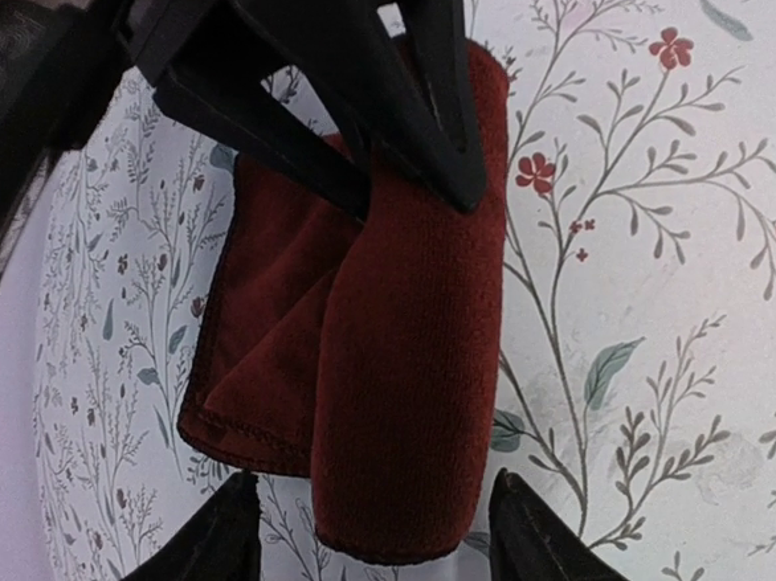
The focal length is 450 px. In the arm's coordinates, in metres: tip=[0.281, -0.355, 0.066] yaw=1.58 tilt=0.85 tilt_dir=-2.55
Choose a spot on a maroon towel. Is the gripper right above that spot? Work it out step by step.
Maroon towel: at (346, 367)
Spot straight below the gripper: (395, 487)
Offset right in the picture ≈ -0.013 m
Offset up in the picture ≈ 0.030 m
Picture right, in the arm's axes = (cos(yaw), sin(yaw)) = (cos(1.58), sin(1.58)) = (-0.009, 1.000)
Picture up, in the arm's axes = (-sin(yaw), cos(yaw)) = (-1.000, -0.009)
Move = offset right · picture right + offset up · picture up = -0.013 · (-0.009, 1.000) + 0.030 · (-1.000, -0.009) = (-0.030, -0.013) m
Target = tip + move = (0.281, -0.355) + (-0.030, -0.013) = (0.251, -0.368) m
Distance to move = √((-0.030)² + (-0.013)²) = 0.033 m
Lined up (within 0.02 m)? 0.033 ≥ 0.02, so no
